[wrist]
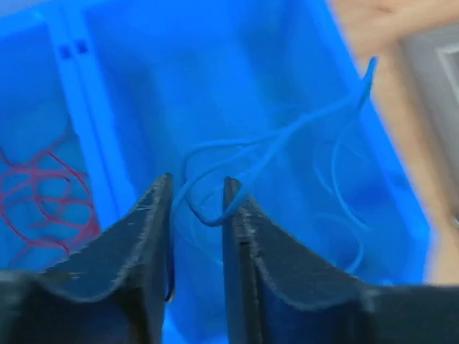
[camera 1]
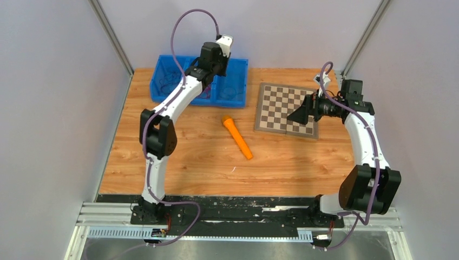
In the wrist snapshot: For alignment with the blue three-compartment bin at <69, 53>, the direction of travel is left.
